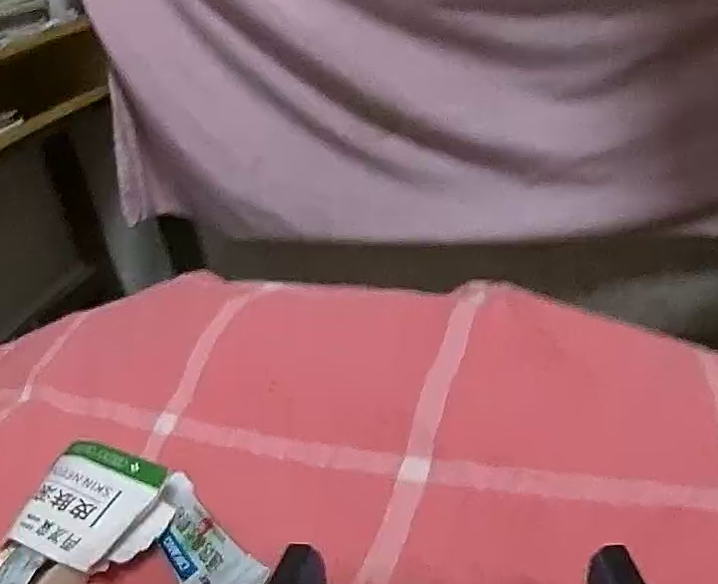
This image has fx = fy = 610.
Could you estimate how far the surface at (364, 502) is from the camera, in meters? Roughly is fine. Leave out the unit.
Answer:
0.18
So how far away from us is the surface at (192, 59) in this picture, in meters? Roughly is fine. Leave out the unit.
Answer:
0.95
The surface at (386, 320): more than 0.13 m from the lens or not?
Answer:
yes
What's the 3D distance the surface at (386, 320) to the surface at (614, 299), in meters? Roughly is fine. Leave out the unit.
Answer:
0.86
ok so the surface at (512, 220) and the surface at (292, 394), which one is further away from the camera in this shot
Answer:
surface at (512, 220)
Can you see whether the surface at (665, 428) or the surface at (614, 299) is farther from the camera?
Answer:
surface at (614, 299)
